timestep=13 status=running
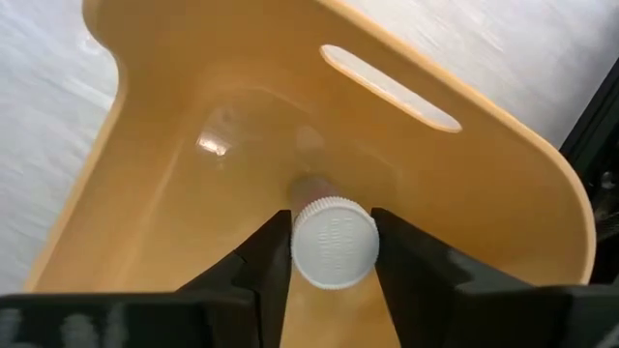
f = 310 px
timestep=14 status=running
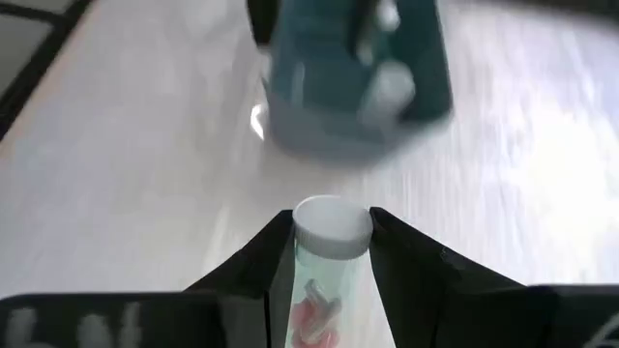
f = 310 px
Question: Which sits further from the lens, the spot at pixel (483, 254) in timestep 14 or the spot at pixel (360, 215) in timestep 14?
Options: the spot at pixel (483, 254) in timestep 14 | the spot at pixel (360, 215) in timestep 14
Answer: the spot at pixel (483, 254) in timestep 14

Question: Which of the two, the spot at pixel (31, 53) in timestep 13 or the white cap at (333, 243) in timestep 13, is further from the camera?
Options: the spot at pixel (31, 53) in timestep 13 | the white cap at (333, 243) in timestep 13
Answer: the spot at pixel (31, 53) in timestep 13

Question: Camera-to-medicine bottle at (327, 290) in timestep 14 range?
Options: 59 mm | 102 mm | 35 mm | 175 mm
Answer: 102 mm

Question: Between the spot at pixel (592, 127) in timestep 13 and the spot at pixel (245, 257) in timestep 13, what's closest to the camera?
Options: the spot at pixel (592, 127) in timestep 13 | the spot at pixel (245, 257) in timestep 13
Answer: the spot at pixel (245, 257) in timestep 13

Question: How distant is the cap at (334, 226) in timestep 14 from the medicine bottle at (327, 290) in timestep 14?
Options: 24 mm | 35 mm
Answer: 24 mm

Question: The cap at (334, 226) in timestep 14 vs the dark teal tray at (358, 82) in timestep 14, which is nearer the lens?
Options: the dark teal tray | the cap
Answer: the cap

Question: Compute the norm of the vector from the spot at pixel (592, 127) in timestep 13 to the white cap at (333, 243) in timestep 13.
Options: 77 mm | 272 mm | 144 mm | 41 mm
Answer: 144 mm

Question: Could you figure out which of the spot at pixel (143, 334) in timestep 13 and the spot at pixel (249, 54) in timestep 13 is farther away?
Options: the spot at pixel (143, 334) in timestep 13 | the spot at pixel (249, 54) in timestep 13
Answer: the spot at pixel (249, 54) in timestep 13

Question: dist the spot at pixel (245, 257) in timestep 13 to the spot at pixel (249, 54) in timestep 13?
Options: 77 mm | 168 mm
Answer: 77 mm

